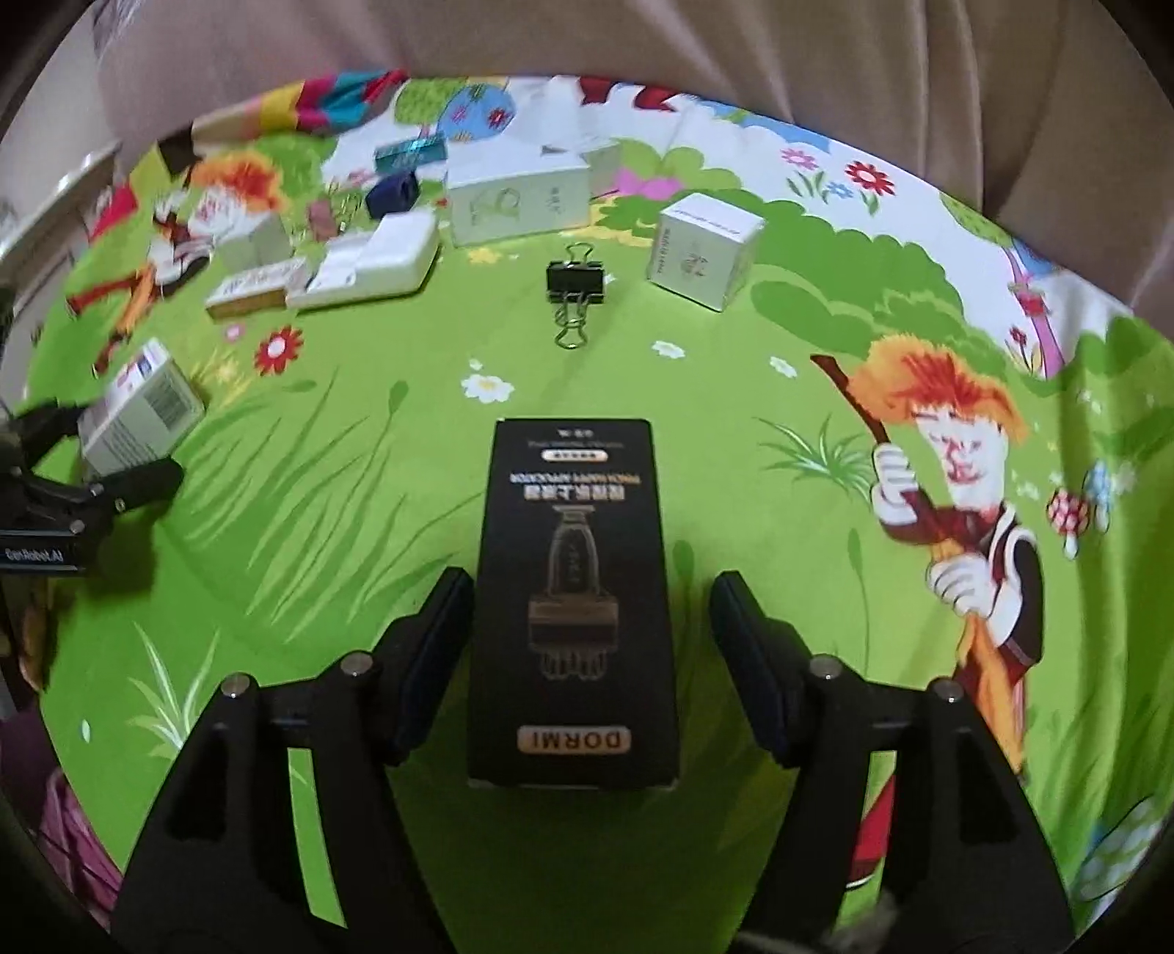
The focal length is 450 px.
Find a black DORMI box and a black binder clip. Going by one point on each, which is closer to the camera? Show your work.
Black DORMI box: at (572, 684), depth ~ 8.0 cm
Black binder clip: at (577, 279), depth ~ 19.4 cm
Compare the depths: 8.0 < 19.4
Closer to the camera: black DORMI box
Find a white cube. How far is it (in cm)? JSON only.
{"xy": [703, 249], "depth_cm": 18.1}
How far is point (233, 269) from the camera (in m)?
0.223
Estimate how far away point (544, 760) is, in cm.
7.1
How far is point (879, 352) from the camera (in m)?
0.191
